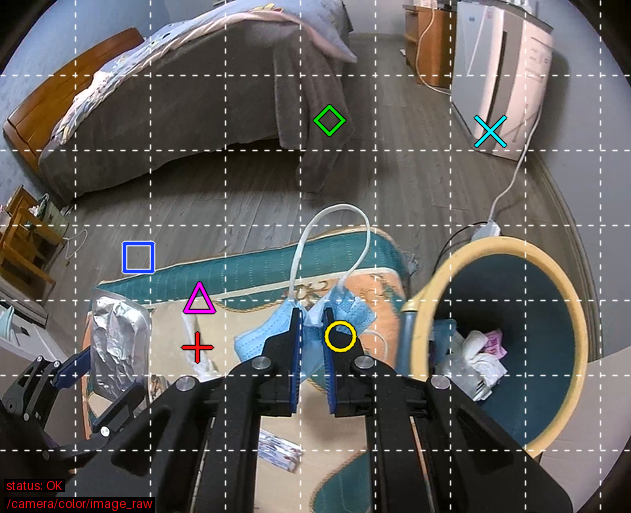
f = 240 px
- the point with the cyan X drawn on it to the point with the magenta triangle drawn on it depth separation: 0.312 metres.
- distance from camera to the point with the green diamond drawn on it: 0.580 metres.
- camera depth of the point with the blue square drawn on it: 0.667 metres.
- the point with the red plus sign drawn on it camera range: 0.236 metres.
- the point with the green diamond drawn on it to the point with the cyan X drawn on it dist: 0.581 metres.
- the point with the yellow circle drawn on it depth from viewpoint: 0.095 metres.
